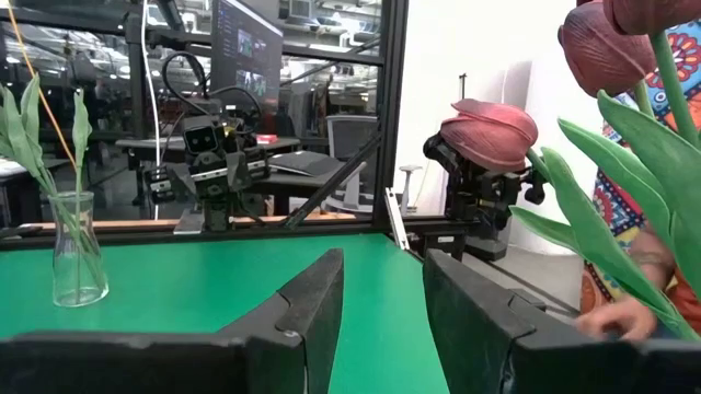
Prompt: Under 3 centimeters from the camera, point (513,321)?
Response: no

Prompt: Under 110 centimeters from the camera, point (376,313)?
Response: yes

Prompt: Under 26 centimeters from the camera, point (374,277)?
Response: no

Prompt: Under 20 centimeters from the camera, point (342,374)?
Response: no

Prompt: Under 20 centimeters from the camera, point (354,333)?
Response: no

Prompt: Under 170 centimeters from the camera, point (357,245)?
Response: yes

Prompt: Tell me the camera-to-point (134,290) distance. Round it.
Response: 50 centimeters

